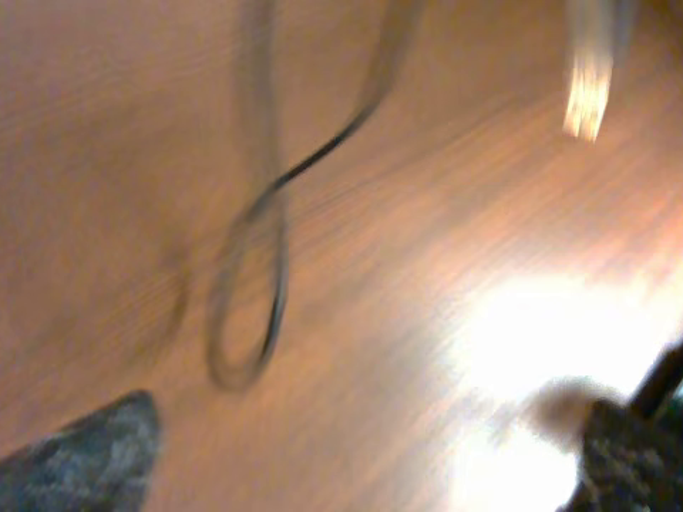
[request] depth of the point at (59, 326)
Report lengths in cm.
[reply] Close to 31.2 centimetres.
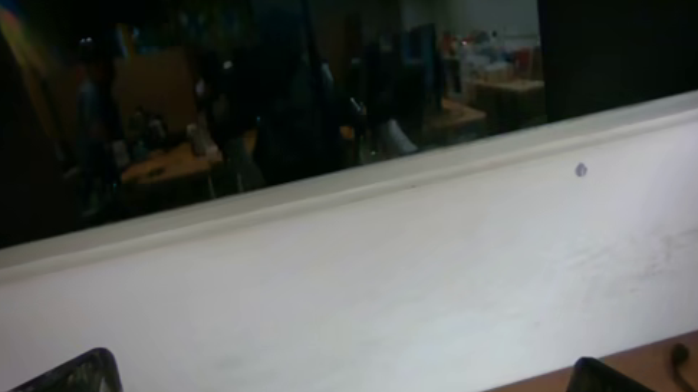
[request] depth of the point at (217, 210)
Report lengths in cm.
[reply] Close to 59.4 centimetres.
